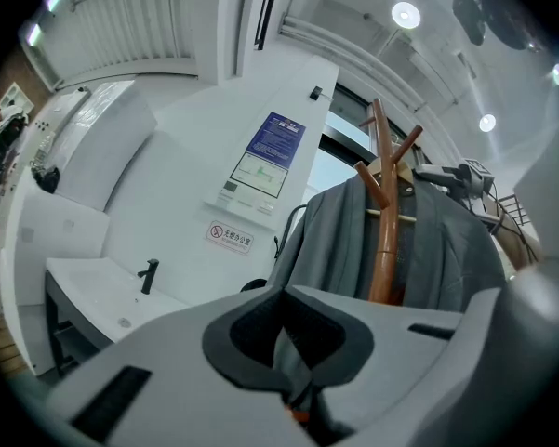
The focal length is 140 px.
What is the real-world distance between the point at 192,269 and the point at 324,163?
150.8 centimetres

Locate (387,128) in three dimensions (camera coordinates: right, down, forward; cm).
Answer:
(27.3, -23.9, 25.5)

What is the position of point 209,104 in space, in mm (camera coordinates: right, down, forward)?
(-537, -900, 794)

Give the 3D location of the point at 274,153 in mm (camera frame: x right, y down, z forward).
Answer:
(-31, -444, 826)

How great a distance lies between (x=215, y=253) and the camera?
2.232 feet

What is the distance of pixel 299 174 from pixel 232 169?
16.12 inches

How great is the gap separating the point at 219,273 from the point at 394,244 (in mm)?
725

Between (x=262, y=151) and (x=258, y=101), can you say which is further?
(x=258, y=101)

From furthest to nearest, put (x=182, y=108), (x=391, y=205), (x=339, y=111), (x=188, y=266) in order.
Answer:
(x=339, y=111) → (x=182, y=108) → (x=188, y=266) → (x=391, y=205)

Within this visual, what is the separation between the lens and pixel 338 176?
1.42 meters

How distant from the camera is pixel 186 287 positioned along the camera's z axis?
61.2 cm

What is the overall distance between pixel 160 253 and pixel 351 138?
208.4 cm

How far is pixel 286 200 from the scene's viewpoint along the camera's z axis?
79.4 centimetres

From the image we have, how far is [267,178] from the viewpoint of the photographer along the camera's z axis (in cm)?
78.3

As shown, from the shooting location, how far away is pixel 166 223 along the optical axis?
63.3 cm

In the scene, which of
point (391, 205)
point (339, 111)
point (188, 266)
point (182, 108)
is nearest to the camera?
point (391, 205)

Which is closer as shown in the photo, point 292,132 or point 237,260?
point 237,260

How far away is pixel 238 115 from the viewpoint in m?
0.83

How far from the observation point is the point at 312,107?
102.3 cm

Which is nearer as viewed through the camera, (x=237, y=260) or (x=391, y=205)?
(x=391, y=205)

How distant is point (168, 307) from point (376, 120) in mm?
1071

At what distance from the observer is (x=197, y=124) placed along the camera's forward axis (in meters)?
0.75

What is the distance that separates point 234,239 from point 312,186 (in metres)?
0.91
